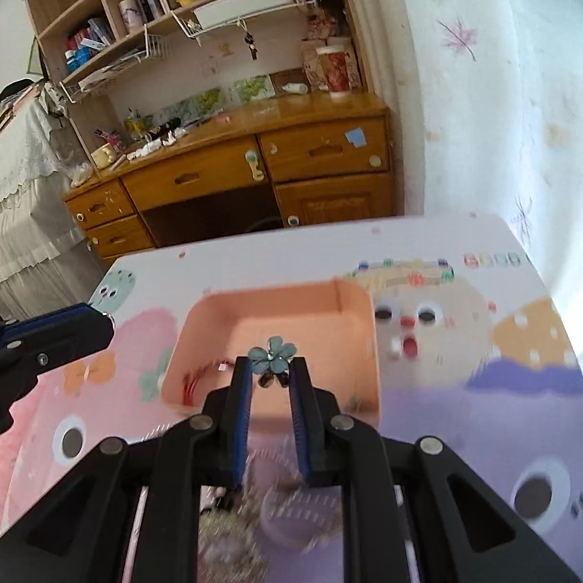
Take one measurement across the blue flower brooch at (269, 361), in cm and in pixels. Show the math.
Real size ~ 2.5 cm
Endpoints: (263, 387), (277, 335)
Size in pixels = sqrt((277 - 263)**2 + (387 - 335)**2) = 54 px
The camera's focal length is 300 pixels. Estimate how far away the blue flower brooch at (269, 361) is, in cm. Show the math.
Distance from the camera = focal length * real size / size in pixels = 300 * 2.5 / 54 = 13.9 cm
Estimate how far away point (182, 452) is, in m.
0.07
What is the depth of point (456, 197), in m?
0.37
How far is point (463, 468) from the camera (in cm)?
5.3
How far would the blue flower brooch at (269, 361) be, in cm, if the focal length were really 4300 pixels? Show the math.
Distance from the camera = focal length * real size / size in pixels = 4300 * 2.5 / 54 = 199.1 cm
